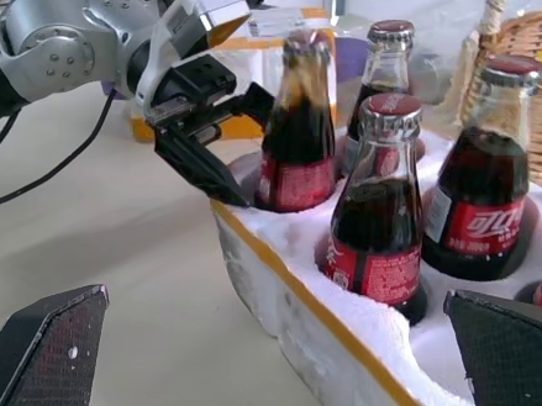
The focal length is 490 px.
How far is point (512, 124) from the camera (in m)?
0.235
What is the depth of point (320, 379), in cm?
29.3
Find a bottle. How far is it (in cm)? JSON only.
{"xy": [474, 215], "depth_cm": 25.9}
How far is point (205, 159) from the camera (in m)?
0.313
